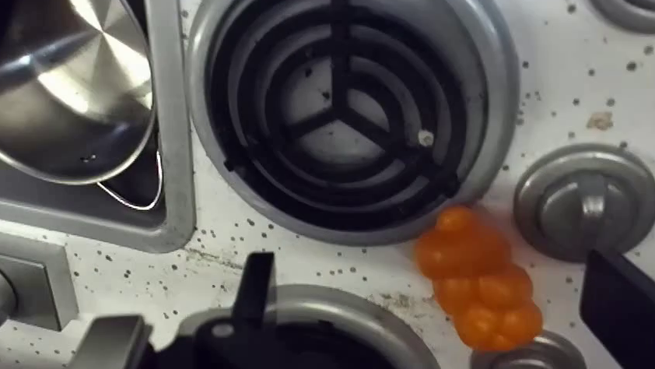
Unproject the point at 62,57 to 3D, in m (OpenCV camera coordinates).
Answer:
(-0.125, -0.060, 0.274)

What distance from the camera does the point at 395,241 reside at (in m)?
0.253

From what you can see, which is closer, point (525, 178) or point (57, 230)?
point (525, 178)

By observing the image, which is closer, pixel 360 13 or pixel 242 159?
pixel 360 13

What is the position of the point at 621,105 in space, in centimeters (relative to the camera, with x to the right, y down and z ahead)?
(10.8, -2.9, 21.0)

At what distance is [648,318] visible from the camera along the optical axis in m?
0.125

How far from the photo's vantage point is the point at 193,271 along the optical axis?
311mm

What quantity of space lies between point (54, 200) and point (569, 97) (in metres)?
0.262

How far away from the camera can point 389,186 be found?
238 mm

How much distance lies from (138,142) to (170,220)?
4.3 centimetres

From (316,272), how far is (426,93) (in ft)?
0.381

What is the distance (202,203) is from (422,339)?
13.2cm

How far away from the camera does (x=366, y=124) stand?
0.231 metres

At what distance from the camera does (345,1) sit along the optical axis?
210 mm

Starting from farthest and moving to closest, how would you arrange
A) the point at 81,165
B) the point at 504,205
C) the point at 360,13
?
the point at 81,165 → the point at 504,205 → the point at 360,13

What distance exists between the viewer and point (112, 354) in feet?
0.332

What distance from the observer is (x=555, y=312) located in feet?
0.853
